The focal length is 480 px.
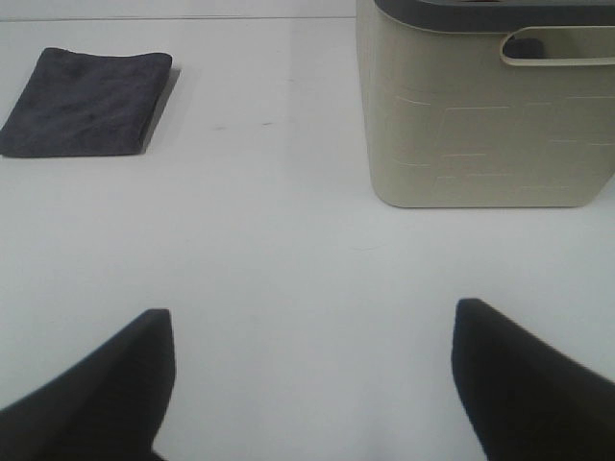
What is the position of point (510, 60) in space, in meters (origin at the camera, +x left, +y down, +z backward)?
(-0.130, -0.099, -0.311)

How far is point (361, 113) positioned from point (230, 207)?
197 millimetres

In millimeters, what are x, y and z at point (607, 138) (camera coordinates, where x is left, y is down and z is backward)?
(-230, -58, -373)

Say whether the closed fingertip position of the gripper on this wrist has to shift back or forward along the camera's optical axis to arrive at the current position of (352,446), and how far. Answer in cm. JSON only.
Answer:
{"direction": "forward", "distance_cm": 20.6}

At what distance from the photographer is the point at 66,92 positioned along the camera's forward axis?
55.0cm

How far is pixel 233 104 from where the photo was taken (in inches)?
22.41

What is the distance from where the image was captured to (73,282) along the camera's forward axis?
0.414m

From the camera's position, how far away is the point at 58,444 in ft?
0.220

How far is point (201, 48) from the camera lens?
64.6cm

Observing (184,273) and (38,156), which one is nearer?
(184,273)

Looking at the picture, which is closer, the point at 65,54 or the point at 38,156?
the point at 38,156

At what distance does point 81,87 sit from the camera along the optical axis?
556mm

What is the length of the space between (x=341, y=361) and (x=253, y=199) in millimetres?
184

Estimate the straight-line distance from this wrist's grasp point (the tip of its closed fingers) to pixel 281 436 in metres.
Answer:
0.244

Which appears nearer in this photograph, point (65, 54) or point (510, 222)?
point (510, 222)

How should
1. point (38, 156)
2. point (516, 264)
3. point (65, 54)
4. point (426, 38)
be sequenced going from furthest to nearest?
point (65, 54) > point (38, 156) > point (516, 264) > point (426, 38)

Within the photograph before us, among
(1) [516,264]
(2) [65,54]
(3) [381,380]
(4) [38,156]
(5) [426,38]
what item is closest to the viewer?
(5) [426,38]

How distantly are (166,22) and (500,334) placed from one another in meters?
0.707

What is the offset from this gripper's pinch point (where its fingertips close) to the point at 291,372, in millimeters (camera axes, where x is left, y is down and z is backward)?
(12, 87, -239)

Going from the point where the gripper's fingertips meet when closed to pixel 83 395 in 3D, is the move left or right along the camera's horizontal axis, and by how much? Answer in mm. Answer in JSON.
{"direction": "left", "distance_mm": 37}

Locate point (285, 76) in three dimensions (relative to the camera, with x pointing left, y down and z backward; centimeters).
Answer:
(2.7, -17.3, -60.3)

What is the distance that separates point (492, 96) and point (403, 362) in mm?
203

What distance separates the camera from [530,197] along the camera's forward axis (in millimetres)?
439

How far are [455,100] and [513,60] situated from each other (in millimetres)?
45

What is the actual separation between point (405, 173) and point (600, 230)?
18.9 cm

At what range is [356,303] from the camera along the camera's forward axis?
0.395 meters

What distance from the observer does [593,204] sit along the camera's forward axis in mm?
460
